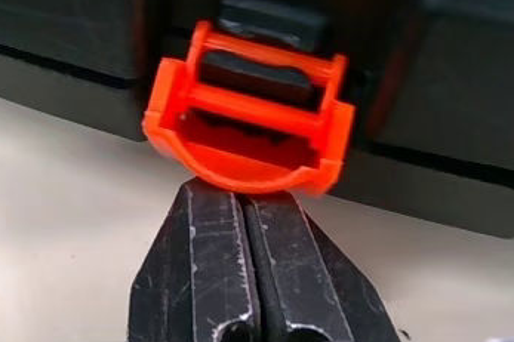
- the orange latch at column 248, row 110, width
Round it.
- Best guess: 1 inch.
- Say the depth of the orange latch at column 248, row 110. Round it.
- It's about 3 inches away.
